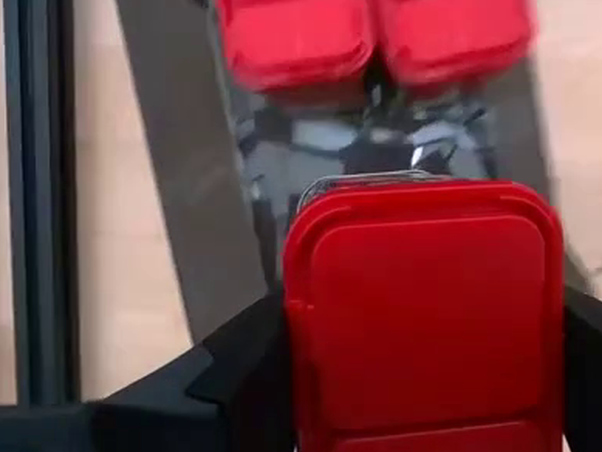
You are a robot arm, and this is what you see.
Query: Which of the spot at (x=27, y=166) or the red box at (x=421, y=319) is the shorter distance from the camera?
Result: the red box at (x=421, y=319)
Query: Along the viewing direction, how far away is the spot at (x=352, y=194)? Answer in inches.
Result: It's about 3.2 in away.
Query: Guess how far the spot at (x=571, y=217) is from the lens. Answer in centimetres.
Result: I'd say 23.1 cm.
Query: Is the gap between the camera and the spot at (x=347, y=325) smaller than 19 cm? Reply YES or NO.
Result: YES
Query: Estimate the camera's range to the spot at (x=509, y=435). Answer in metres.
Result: It's roughly 0.083 m from the lens.
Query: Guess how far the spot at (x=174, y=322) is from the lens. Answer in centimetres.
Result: 26.4 cm from the camera.
